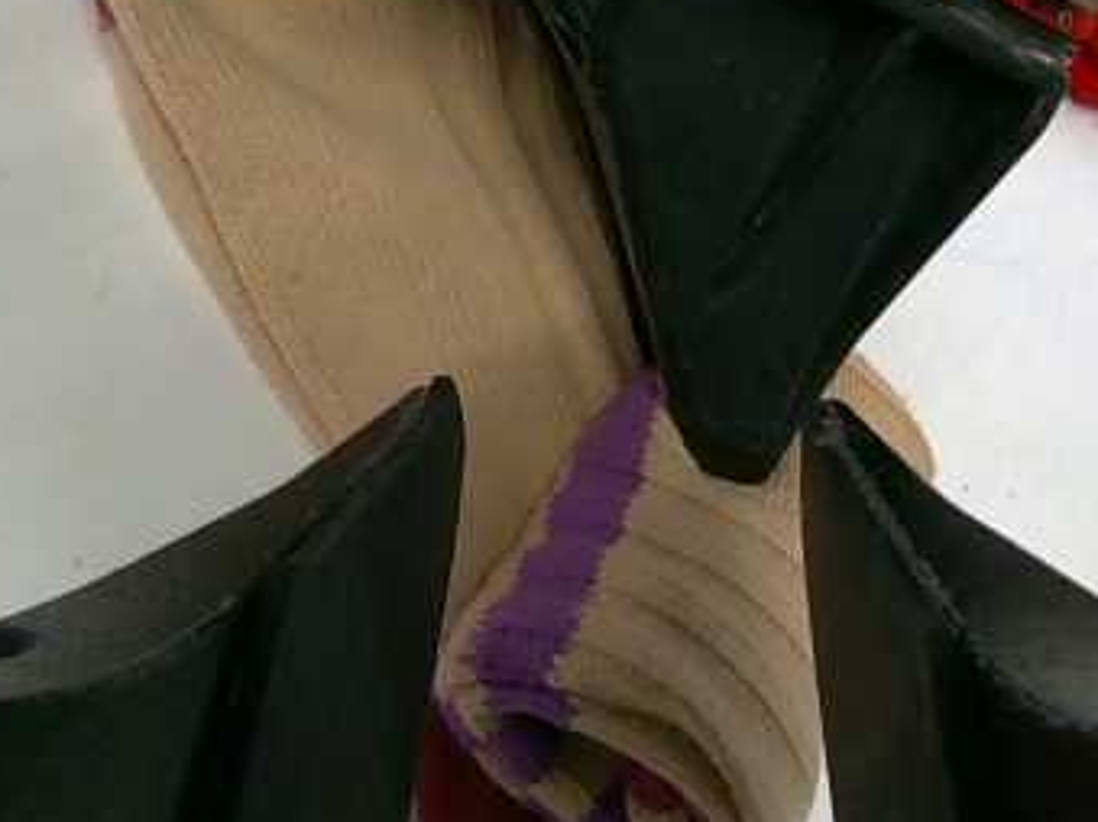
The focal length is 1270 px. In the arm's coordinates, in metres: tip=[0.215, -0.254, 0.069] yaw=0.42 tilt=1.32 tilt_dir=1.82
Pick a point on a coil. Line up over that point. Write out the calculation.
Coil: pixel (636, 736)
Going straight down, the gripper lands at: (431, 505)
Error right in the image: about 0.012 m
Error up in the image: about -0.034 m
Image right, in the arm's axes = (cos(yaw), sin(yaw)) = (cos(0.42), sin(0.42)) = (0.913, 0.408)
Image up, in the arm's axes = (-sin(yaw), cos(yaw)) = (-0.408, 0.913)
Move = error right * image right + error up * image up = 0.012 * (0.913, 0.408) + (-0.034) * (-0.408, 0.913) = (0.025, -0.026) m
New position = tip + move = (0.215, -0.254) + (0.025, -0.026) = (0.240, -0.280) m
Length of the move = sqrt(0.025^2 + (-0.026)^2) = 0.036 m
Lined up to begin with (within 0.02 m)? 0.036 >= 0.02, so no
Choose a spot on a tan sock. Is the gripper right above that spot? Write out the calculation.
Tan sock: pixel (344, 189)
Going straight down, the gripper lands at: (431, 505)
Error right in the image: about -0.024 m
Error up in the image: about 0.042 m
Image right, in the arm's axes = (cos(yaw), sin(yaw)) = (cos(0.42), sin(0.42)) = (0.913, 0.408)
Image up, in the arm's axes = (-sin(yaw), cos(yaw)) = (-0.408, 0.913)
Move = error right * image right + error up * image up = -0.024 * (0.913, 0.408) + 0.042 * (-0.408, 0.913) = (-0.039, 0.029) m
New position = tip + move = (0.215, -0.254) + (-0.039, 0.029) = (0.176, -0.225) m
Length of the move = sqrt((-0.039)^2 + 0.029^2) = 0.049 m
Lined up (within 0.02 m)? 0.049 >= 0.02, so no
